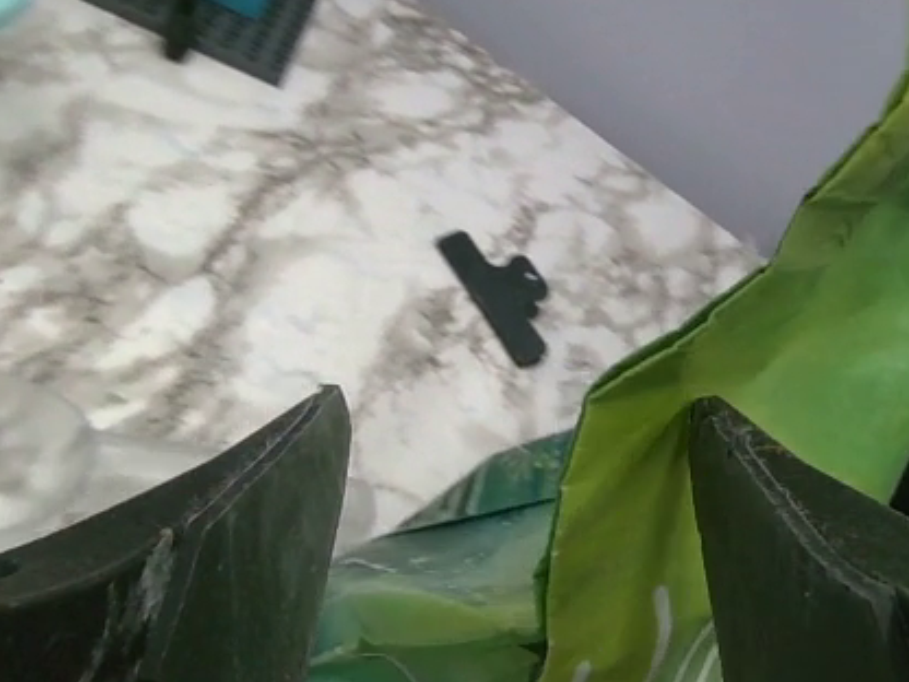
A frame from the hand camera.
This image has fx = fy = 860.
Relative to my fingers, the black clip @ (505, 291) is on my left.
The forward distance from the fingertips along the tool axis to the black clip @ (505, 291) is 26.1 cm.
